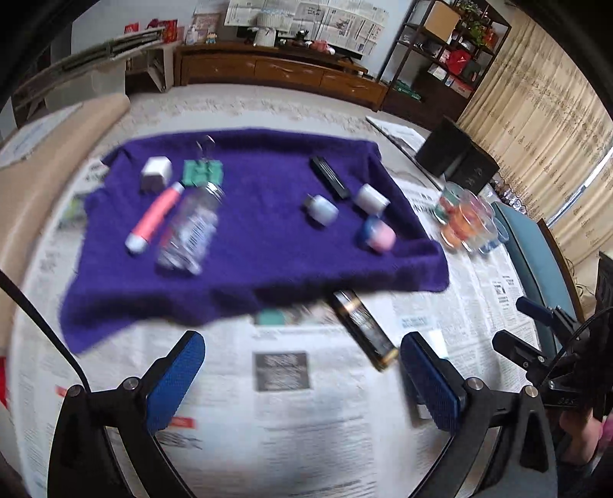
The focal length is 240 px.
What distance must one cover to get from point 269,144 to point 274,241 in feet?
0.48

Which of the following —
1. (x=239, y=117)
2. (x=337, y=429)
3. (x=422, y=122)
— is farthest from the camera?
(x=422, y=122)

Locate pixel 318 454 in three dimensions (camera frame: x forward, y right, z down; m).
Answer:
(0.132, 0.011, 0.137)

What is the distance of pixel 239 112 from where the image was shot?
13.72 inches

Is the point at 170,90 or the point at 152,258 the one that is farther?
the point at 170,90

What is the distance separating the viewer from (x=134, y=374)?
12.7 centimetres

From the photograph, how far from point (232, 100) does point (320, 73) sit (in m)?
1.67

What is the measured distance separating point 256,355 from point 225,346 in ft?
0.08

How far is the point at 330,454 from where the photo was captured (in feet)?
0.44

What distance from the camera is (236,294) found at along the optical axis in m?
0.15

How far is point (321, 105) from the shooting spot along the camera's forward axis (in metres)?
1.50

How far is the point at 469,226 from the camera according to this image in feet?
0.82

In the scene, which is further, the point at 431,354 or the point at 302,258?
the point at 302,258

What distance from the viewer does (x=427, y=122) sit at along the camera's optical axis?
6.398 ft

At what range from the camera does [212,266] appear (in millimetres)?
184

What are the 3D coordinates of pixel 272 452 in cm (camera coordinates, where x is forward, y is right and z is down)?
(12.6, -2.1, 13.0)

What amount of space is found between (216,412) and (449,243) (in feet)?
1.13
